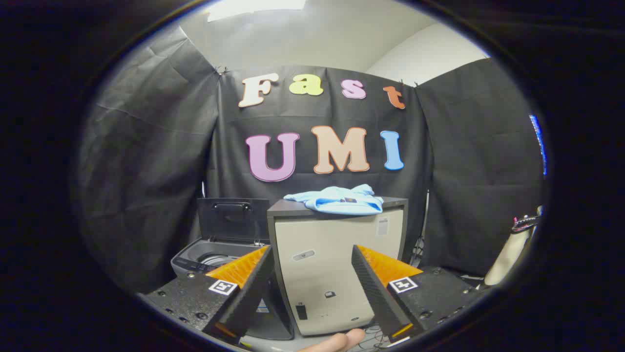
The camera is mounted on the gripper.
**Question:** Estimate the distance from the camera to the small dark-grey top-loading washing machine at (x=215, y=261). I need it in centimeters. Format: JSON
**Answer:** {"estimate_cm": 47.1}

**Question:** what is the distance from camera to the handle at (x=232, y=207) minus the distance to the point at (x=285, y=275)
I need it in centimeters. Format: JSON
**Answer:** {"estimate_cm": 26.4}

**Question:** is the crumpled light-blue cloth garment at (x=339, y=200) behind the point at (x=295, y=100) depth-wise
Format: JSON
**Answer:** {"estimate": false}

